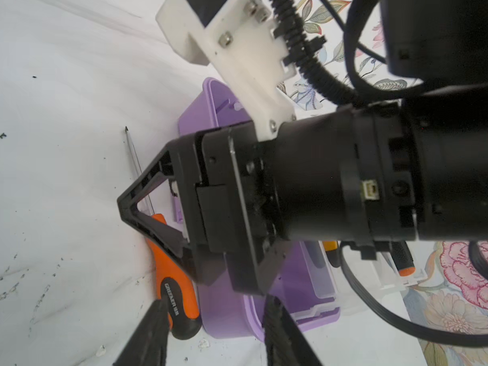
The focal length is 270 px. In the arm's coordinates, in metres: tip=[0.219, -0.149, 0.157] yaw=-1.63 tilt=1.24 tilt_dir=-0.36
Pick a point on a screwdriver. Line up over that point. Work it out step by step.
Screwdriver: pixel (174, 283)
Spot straight below the gripper: (69, 353)
Offset right in the image ~ 0.062 m
Offset up in the image ~ 0.047 m
Image right, in the arm's axes = (cos(yaw), sin(yaw)) = (cos(-1.63), sin(-1.63)) = (-0.059, -0.998)
Image up, in the arm's axes = (-sin(yaw), cos(yaw)) = (0.998, -0.059)
Move = offset right * image right + offset up * image up = 0.062 * (-0.059, -0.998) + 0.047 * (0.998, -0.059) = (0.043, -0.065) m
New position = tip + move = (0.219, -0.149) + (0.043, -0.065) = (0.262, -0.214) m
Distance to move = sqrt(0.043**2 + (-0.065)**2) = 0.078 m
Lined up before the move (within 0.02 m)? 0.078 >= 0.02, so no
